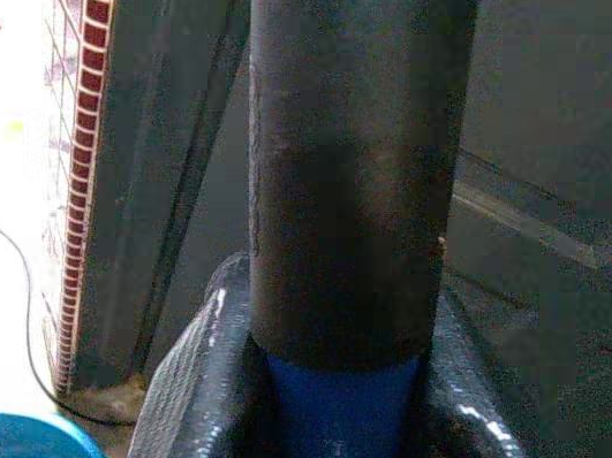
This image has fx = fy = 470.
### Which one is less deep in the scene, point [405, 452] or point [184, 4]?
point [405, 452]

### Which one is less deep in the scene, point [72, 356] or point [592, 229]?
point [592, 229]

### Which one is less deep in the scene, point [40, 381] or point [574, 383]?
point [574, 383]

